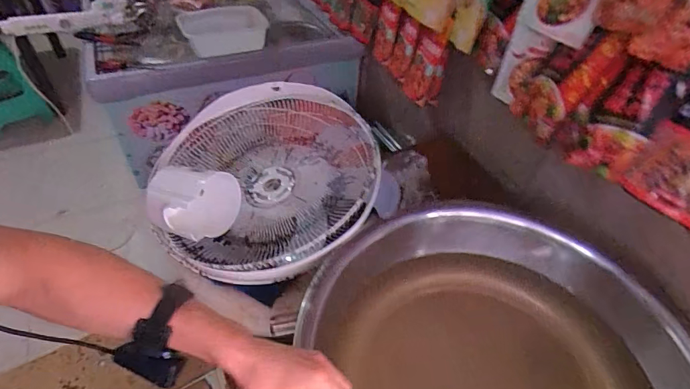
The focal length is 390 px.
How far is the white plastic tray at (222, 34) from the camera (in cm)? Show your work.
Opposite edges: (182, 35), (269, 23)
Real span ≈ 32.9 cm
Span in pixels = √((269 - 182)² + (35 - 23)²) = 88 px
Depth = focal length · real span / span in pixels = 390 · 32.9 / 88 = 145.8 cm
